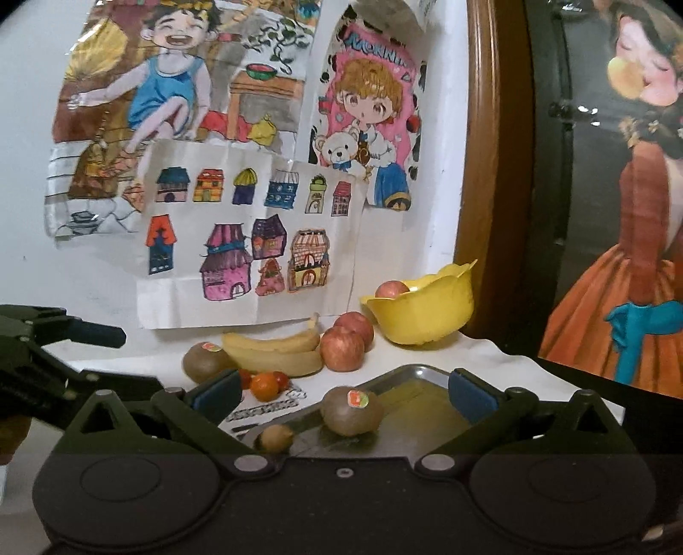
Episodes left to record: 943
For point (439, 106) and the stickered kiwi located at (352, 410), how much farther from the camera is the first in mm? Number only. 326
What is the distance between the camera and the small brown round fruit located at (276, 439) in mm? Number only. 269
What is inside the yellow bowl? A reddish round fruit
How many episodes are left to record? 943 episodes
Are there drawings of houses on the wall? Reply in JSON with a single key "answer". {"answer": "yes"}
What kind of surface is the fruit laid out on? The fruit is on a surface with a white covering, with some of it on a metal tray.
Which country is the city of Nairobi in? Kenya
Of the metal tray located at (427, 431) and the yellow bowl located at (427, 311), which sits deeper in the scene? yellow bowl
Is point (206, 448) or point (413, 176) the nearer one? point (206, 448)
